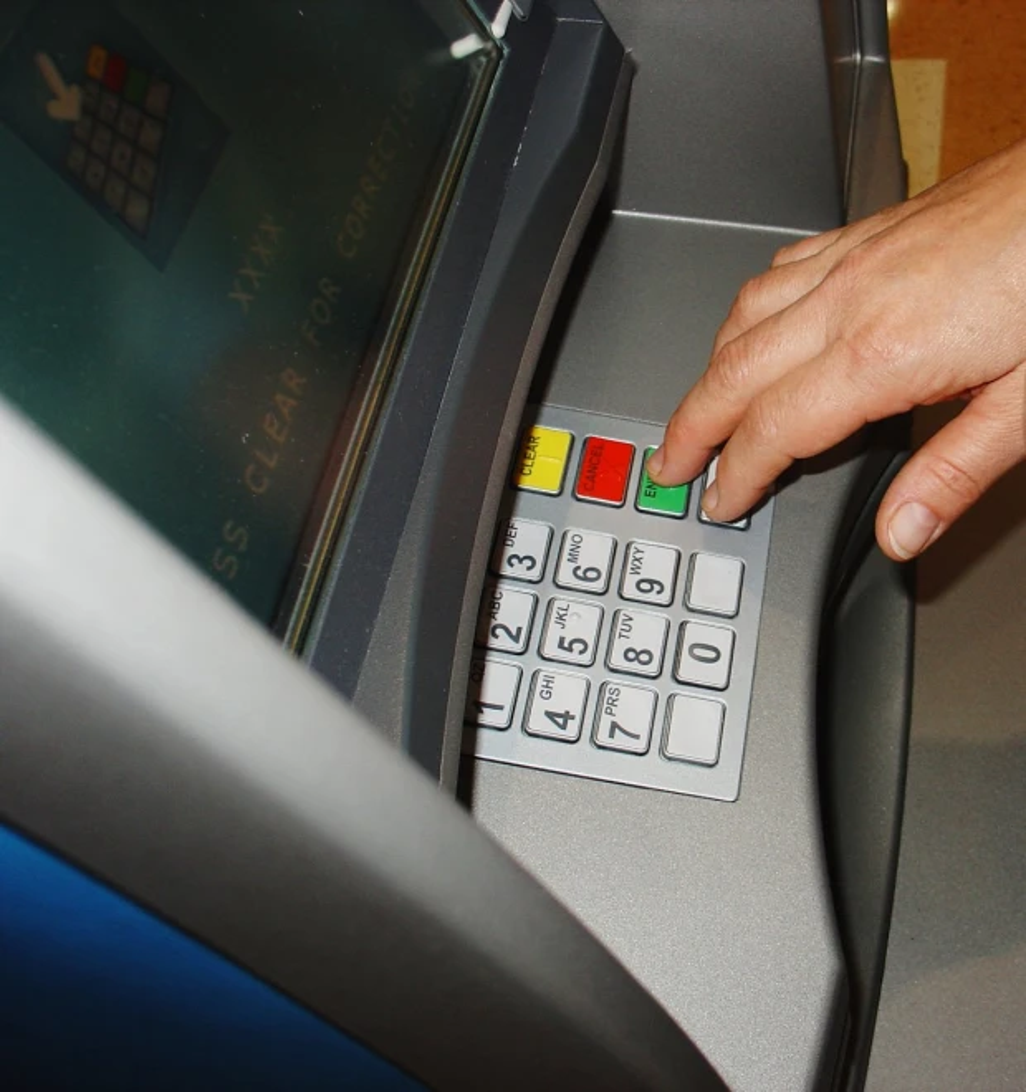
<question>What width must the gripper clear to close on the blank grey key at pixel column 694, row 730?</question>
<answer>1.8 cm</answer>
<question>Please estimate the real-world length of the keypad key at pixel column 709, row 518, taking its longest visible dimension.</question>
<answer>1.9 cm</answer>
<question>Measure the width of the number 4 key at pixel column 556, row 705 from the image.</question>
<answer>1.8 cm</answer>
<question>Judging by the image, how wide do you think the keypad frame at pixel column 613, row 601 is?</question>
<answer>9.8 cm</answer>
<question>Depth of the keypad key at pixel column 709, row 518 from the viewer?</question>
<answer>44.6 cm</answer>
